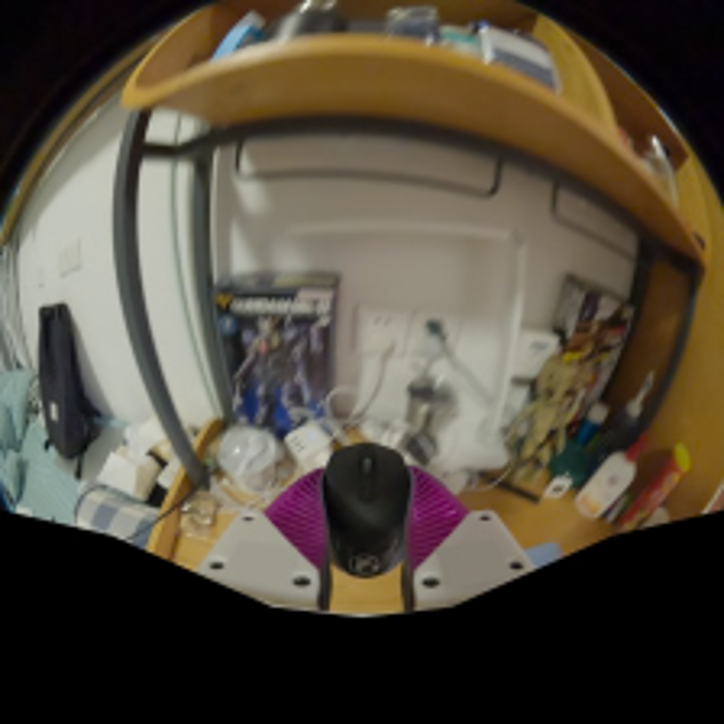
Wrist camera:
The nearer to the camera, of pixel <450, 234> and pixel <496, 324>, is pixel <450, 234>.
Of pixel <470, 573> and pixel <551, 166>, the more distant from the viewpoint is pixel <551, 166>.
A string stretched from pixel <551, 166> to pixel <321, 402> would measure 49.6 cm.
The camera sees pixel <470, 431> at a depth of 55.1 cm.
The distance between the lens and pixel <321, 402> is 47.3 cm.
